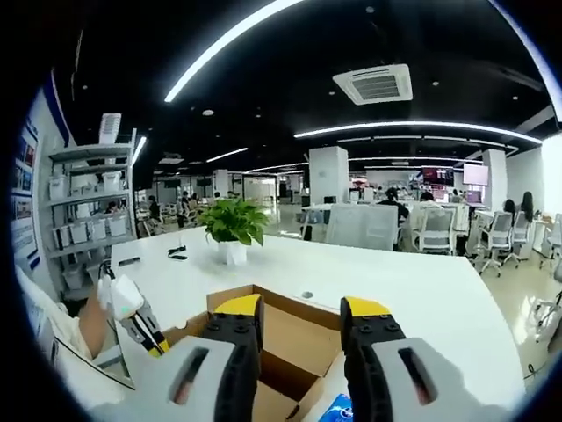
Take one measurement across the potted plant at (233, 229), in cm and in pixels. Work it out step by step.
Real size ≈ 26.4 cm
Edges: (215, 240), (263, 213)
Apparent size = √((263 - 215)² + (240 - 213)²) = 55 px
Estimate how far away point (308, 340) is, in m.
0.300
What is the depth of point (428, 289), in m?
0.510
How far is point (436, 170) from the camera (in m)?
2.557
